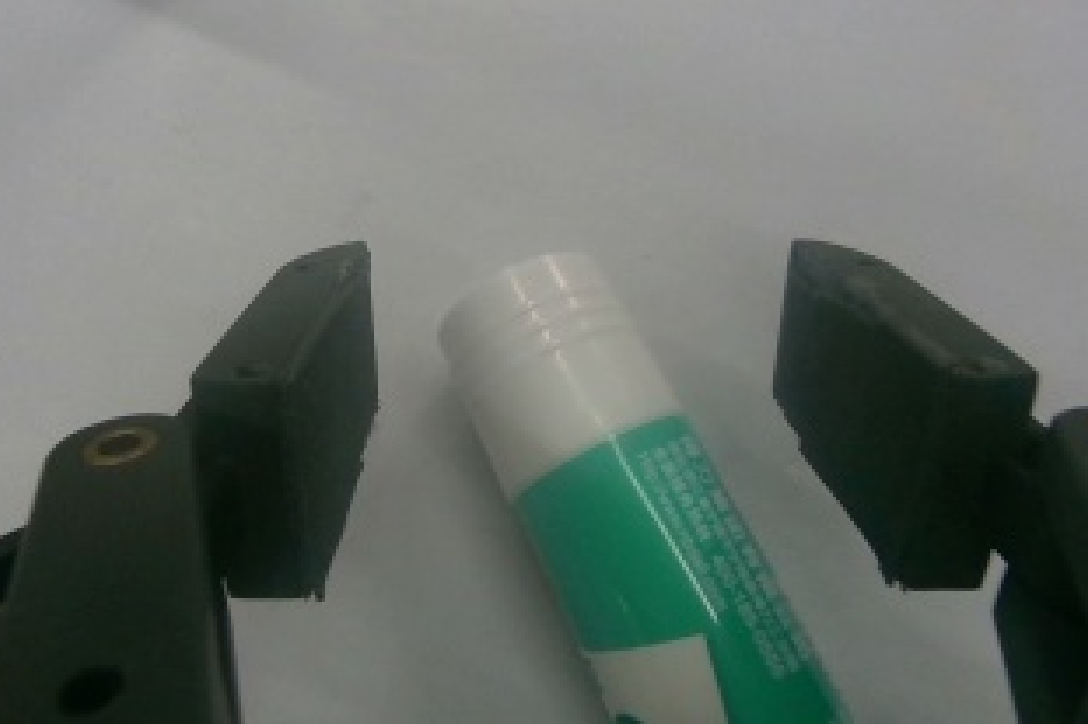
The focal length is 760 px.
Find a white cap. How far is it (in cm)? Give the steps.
Position in the image: (557, 379)
Edge pixels: (500, 275), (591, 445)
Apparent span = √((591 - 500)² + (445 - 275)²) = 193 px
Real span ≈ 2.5 cm
Depth = focal length × real span / apparent span = 760 × 2.5 / 193 = 9.8 cm
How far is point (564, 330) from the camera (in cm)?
9.7
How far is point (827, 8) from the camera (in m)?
0.157
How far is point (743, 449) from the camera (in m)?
0.117
